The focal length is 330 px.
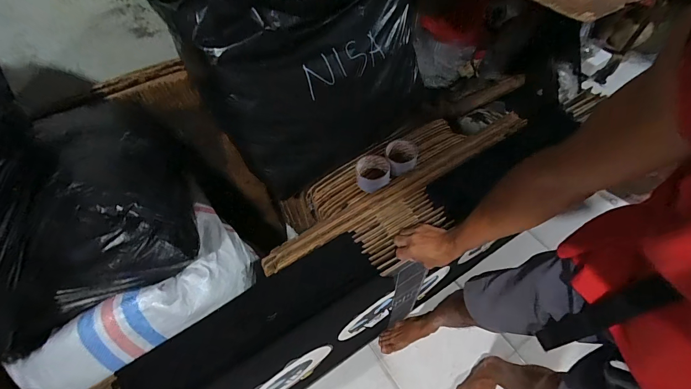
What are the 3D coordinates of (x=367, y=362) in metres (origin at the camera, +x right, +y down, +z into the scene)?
(0.073, 0.565, 1.114)

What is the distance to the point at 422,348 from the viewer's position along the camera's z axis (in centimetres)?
115.6

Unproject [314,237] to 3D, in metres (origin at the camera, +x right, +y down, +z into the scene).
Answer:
(-0.066, 0.093, 0.712)

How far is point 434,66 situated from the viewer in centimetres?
134.1

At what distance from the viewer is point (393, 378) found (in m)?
1.09

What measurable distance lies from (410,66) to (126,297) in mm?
753

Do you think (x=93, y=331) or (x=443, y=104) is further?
(x=443, y=104)

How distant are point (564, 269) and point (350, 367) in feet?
2.70

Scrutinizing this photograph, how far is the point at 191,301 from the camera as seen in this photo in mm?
623

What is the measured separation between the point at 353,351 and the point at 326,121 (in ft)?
2.68

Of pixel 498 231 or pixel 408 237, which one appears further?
pixel 408 237

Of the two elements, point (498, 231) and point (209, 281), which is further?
point (209, 281)

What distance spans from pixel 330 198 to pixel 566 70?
978 mm

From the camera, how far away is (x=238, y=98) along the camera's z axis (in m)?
0.61

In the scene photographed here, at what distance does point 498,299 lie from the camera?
638mm

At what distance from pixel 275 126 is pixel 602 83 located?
1997mm

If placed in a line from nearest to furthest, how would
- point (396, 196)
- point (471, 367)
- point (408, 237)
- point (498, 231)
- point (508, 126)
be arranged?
point (498, 231) → point (408, 237) → point (396, 196) → point (508, 126) → point (471, 367)

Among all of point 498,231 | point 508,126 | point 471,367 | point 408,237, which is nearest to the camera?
point 498,231

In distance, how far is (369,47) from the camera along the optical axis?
676mm

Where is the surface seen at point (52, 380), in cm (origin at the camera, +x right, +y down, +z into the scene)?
(-51.2, 32.6, 58.0)

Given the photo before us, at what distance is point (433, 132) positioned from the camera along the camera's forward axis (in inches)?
35.81

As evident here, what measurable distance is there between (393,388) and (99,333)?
858 millimetres

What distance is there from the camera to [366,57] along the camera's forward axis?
0.68 m
